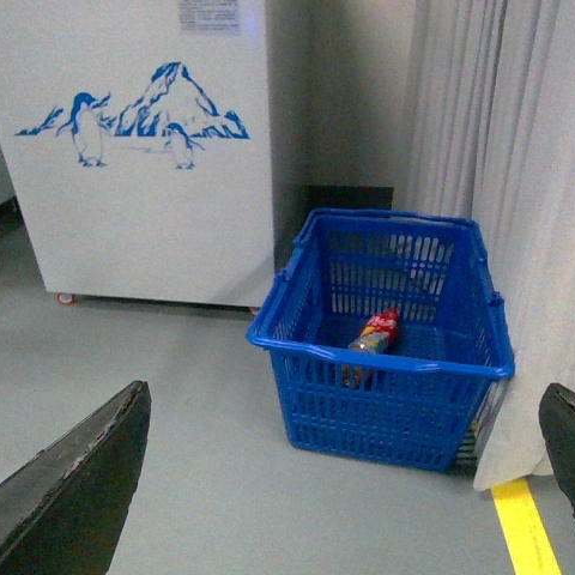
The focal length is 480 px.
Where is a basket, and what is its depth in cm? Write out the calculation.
Location: (380, 413)
Edge pixels: (255, 317), (511, 354)
Size in pixels = √((511 − 255)² + (354 − 317)²) = 259 px
Real size ≈ 32.6 cm
Depth = focal length × real size / size in pixels = 480 × 32.6 / 259 = 60.4 cm
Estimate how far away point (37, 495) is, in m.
0.068
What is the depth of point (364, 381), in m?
0.630
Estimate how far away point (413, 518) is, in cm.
65.5
